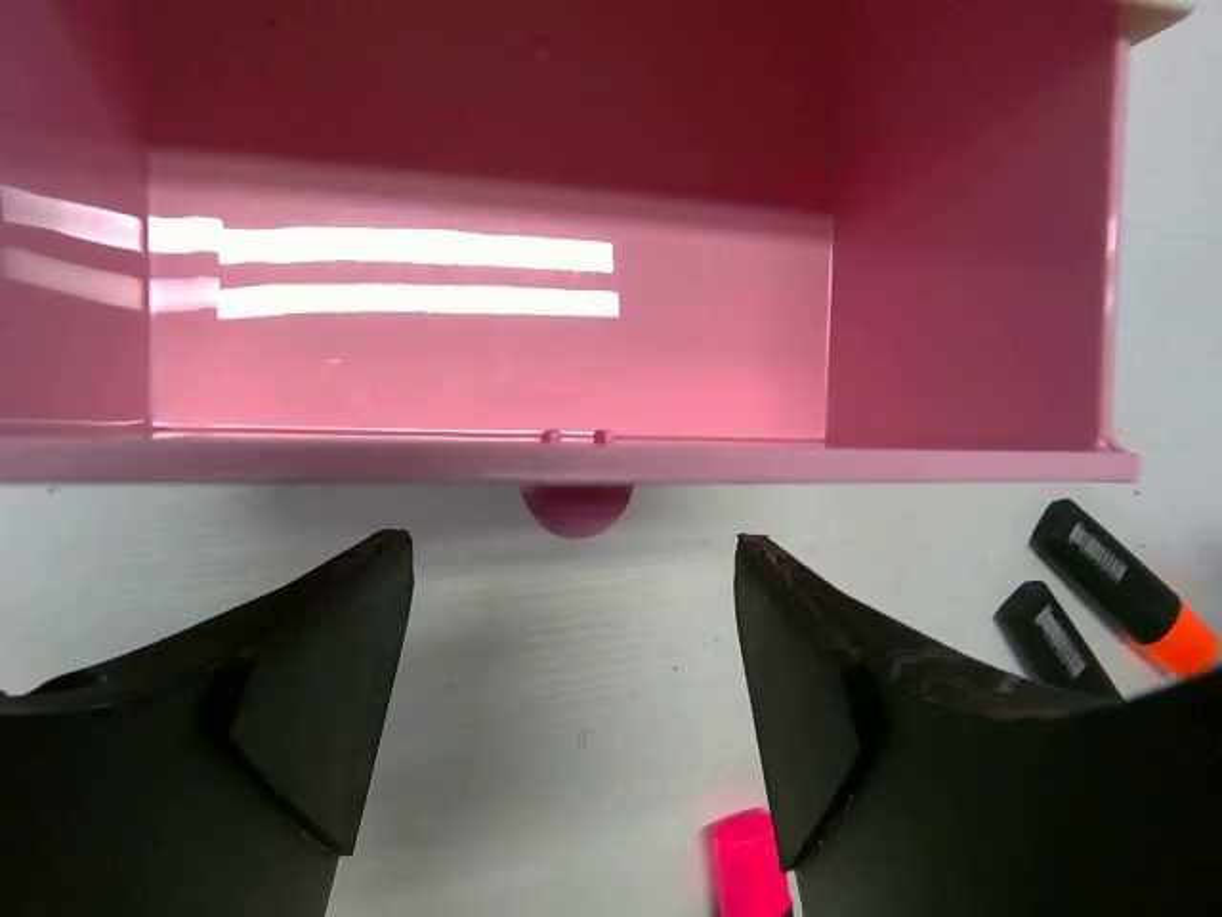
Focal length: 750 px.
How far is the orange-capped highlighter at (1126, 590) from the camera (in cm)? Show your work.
Physical size ≈ 2.5 cm
Edge pixels: (1105, 614), (1146, 569)
Size in pixels = √((1146 − 1105)² + (614 − 569)²) = 61 px
Depth = focal length × physical size ÷ size in pixels = 750 × 2.5 ÷ 61 = 30.7 cm
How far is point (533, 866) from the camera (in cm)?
24.8
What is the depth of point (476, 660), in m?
0.239
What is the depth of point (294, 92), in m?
0.138
